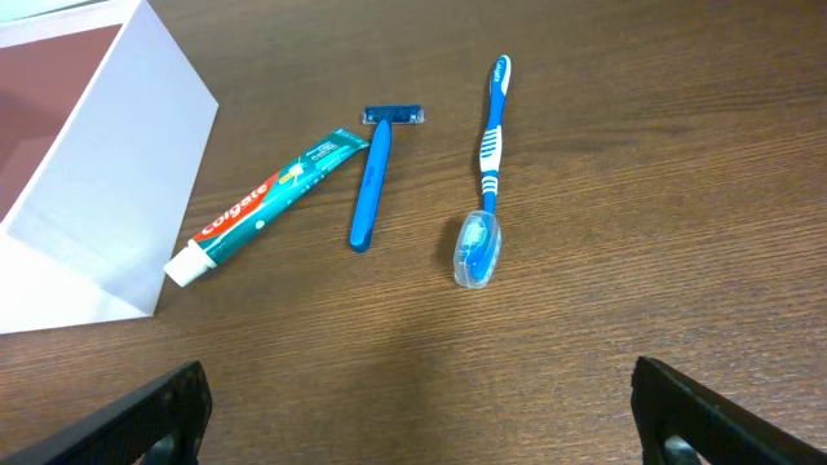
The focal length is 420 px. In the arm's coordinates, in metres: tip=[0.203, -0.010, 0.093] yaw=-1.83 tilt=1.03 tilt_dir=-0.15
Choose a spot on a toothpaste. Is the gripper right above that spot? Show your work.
Toothpaste: pixel (237, 226)
Spot straight below the gripper: (451, 446)
Error right in the image: about -0.120 m
Error up in the image: about 0.116 m
Image right, in the arm's axes = (cos(yaw), sin(yaw)) = (cos(-1.83), sin(-1.83)) = (-0.256, -0.967)
Image up, in the arm's axes = (-sin(yaw), cos(yaw)) = (0.967, -0.256)
Move = error right * image right + error up * image up = -0.120 * (-0.256, -0.967) + 0.116 * (0.967, -0.256) = (0.143, 0.086) m
Target = tip + move = (0.203, -0.010) + (0.143, 0.086) = (0.346, 0.076) m
Distance to move = sqrt(0.143^2 + 0.086^2) = 0.167 m
Lined up (within 0.02 m)? 0.167 >= 0.02, so no
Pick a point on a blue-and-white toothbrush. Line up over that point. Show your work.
Blue-and-white toothbrush: pixel (474, 253)
Spot straight below the gripper: (451, 446)
Error right in the image: about 0.017 m
Error up in the image: about 0.083 m
Image right, in the arm's axes = (cos(yaw), sin(yaw)) = (cos(-1.83), sin(-1.83)) = (-0.256, -0.967)
Image up, in the arm's axes = (-sin(yaw), cos(yaw)) = (0.967, -0.256)
Move = error right * image right + error up * image up = 0.017 * (-0.256, -0.967) + 0.083 * (0.967, -0.256) = (0.076, -0.038) m
Target = tip + move = (0.203, -0.010) + (0.076, -0.038) = (0.279, -0.048) m
Distance to move = sqrt(0.076^2 + (-0.038)^2) = 0.085 m
Lined up to begin with (within 0.02 m)? 0.085 >= 0.02, so no
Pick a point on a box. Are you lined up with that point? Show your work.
Box: pixel (110, 105)
Spot straight below the gripper: (451, 446)
Error right in the image: about -0.175 m
Error up in the image: about 0.161 m
Image right, in the arm's axes = (cos(yaw), sin(yaw)) = (cos(-1.83), sin(-1.83)) = (-0.256, -0.967)
Image up, in the arm's axes = (-sin(yaw), cos(yaw)) = (0.967, -0.256)
Move = error right * image right + error up * image up = -0.175 * (-0.256, -0.967) + 0.161 * (0.967, -0.256) = (0.200, 0.128) m
Target = tip + move = (0.203, -0.010) + (0.200, 0.128) = (0.403, 0.118) m
Distance to move = sqrt(0.200^2 + 0.128^2) = 0.237 m
Lined up (within 0.02 m)? 0.237 >= 0.02, so no
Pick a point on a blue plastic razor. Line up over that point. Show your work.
Blue plastic razor: pixel (397, 114)
Spot straight below the gripper: (451, 446)
Error right in the image: about -0.028 m
Error up in the image: about 0.208 m
Image right, in the arm's axes = (cos(yaw), sin(yaw)) = (cos(-1.83), sin(-1.83)) = (-0.256, -0.967)
Image up, in the arm's axes = (-sin(yaw), cos(yaw)) = (0.967, -0.256)
Move = error right * image right + error up * image up = -0.028 * (-0.256, -0.967) + 0.208 * (0.967, -0.256) = (0.208, -0.026) m
Target = tip + move = (0.203, -0.010) + (0.208, -0.026) = (0.411, -0.036) m
Distance to move = sqrt(0.208^2 + (-0.026)^2) = 0.210 m
Lined up to begin with (within 0.02 m)? 0.210 >= 0.02, so no
